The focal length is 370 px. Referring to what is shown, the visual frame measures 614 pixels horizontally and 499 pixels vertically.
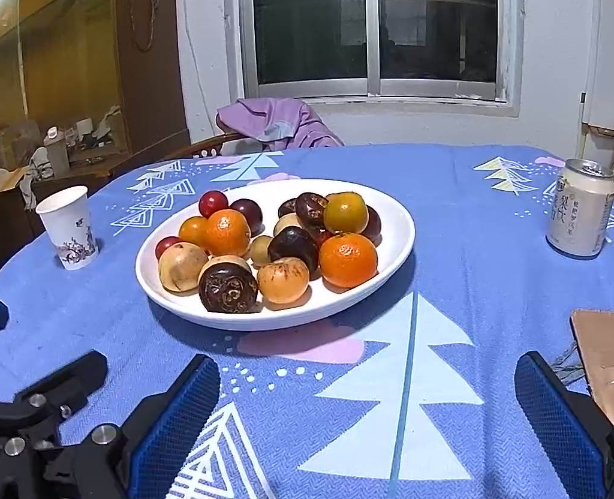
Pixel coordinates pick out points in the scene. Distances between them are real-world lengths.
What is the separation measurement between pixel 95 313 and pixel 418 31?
58.08 inches

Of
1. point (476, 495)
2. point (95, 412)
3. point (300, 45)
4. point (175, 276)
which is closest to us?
point (476, 495)

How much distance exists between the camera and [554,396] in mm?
73

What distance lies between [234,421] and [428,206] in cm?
33.2

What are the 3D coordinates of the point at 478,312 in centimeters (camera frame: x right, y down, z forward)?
(13.0, 4.9, 25.7)

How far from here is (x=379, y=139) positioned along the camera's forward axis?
1409 mm

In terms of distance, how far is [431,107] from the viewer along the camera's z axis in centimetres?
129.6

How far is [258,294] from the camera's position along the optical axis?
0.963 ft

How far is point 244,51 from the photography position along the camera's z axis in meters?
1.433

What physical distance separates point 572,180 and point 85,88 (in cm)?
154.3

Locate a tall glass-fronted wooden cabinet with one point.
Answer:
(48, 42)

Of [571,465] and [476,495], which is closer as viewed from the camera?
[571,465]

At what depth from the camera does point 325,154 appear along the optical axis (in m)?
0.622

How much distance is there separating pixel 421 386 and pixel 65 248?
1.331ft

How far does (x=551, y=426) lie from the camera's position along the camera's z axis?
0.072m

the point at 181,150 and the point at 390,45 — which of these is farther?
the point at 390,45

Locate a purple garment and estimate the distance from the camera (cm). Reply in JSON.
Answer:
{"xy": [276, 125], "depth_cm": 115.7}

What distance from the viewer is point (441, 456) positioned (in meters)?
0.164

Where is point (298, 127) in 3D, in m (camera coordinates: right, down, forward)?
(-0.036, -0.387, 1.138)
